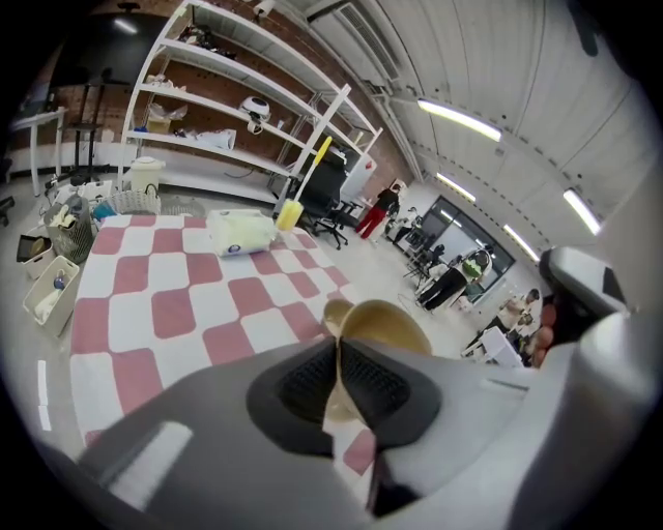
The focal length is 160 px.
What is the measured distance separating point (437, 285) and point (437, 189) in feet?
13.416

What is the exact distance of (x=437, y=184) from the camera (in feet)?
14.857

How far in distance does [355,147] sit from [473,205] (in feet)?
15.173

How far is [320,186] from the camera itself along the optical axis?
193.9cm

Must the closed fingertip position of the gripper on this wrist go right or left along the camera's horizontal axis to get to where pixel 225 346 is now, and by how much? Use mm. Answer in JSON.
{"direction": "left", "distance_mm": 167}

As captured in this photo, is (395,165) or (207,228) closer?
(207,228)

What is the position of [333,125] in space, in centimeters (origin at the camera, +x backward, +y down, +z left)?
(-162.3, -176.7, 2.9)

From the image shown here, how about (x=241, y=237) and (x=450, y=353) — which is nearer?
(x=241, y=237)

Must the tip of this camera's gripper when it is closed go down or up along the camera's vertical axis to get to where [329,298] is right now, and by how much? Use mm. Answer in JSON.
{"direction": "down", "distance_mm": 40}

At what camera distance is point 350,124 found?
7.327 ft

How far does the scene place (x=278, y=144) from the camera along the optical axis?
75.27 inches

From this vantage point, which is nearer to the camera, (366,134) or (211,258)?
(211,258)

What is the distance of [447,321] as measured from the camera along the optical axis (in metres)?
2.702

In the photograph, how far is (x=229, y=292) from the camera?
0.250 meters

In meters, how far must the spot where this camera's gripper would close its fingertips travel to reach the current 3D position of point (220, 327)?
0.209

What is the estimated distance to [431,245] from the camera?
4.901 m

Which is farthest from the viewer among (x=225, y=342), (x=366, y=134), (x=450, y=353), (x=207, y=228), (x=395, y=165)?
(x=395, y=165)

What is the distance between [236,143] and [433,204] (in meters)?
5.659

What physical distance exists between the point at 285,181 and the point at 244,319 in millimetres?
2654

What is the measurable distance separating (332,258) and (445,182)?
4.902 meters

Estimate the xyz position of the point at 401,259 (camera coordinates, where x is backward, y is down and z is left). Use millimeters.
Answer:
(-4443, -100, -1975)

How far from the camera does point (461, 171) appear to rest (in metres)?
2.791

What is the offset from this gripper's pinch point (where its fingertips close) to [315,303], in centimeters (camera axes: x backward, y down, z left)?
(-24.6, 4.3, 5.4)

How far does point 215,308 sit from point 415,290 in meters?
3.453

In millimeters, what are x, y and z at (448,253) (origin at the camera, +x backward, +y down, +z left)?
(-4696, -331, -3892)

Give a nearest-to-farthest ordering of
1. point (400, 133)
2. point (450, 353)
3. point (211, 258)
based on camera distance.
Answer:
point (211, 258) → point (450, 353) → point (400, 133)

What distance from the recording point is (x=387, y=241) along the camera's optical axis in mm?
5263
